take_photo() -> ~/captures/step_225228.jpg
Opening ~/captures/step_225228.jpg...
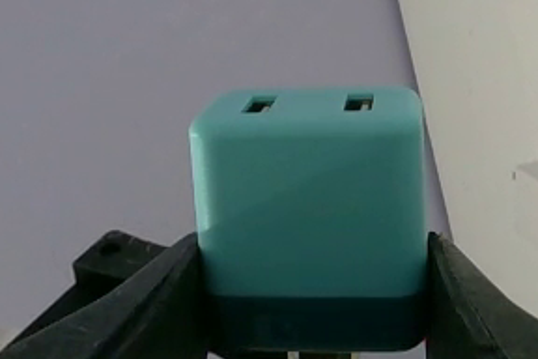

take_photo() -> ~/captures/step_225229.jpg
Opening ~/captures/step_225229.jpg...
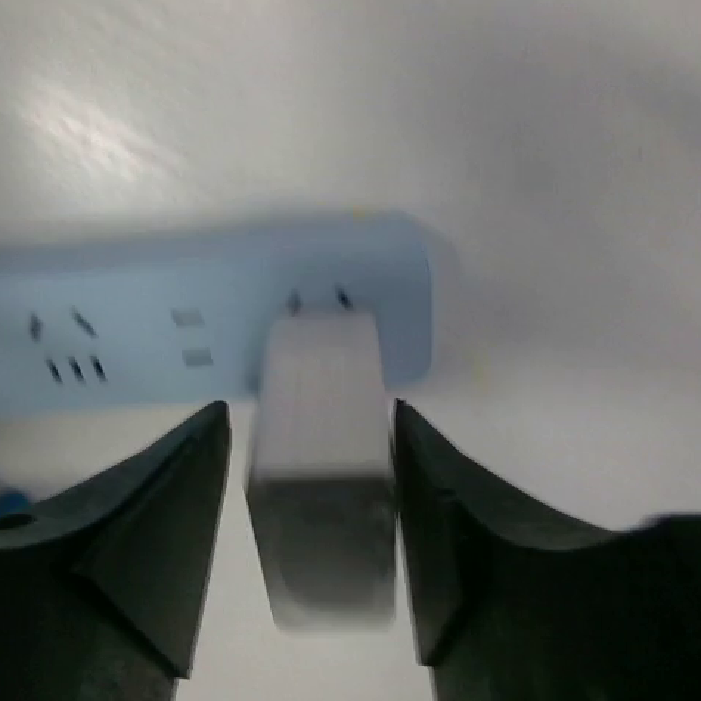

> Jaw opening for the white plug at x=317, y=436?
0.025 meters
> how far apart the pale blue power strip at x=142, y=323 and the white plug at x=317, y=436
0.069 meters
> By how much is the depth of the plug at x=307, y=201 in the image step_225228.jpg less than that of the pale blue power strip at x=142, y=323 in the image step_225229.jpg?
0.029 meters
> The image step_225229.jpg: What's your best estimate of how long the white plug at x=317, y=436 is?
0.073 meters
